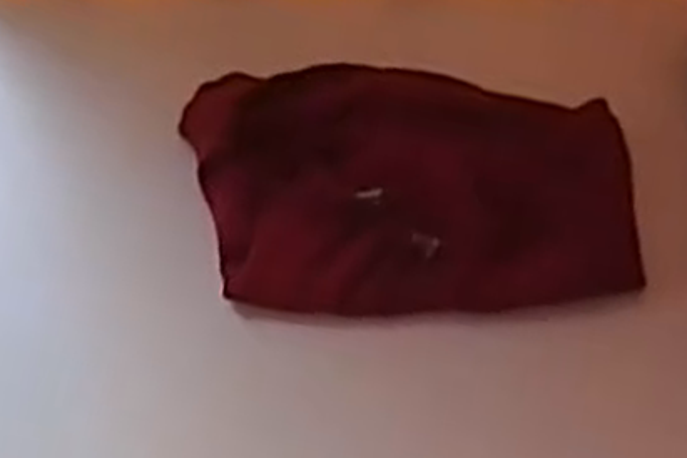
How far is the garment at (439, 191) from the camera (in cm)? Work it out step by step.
Opposite edges: (199, 188), (633, 188)
Physical span ~ 24.1 cm
Span in pixels = 633 - 199 = 434 px
Focal length ~ 1290 px
Distance = focal length * physical span / span in pixels = 1290 * 24.1 / 434 = 71.6 cm
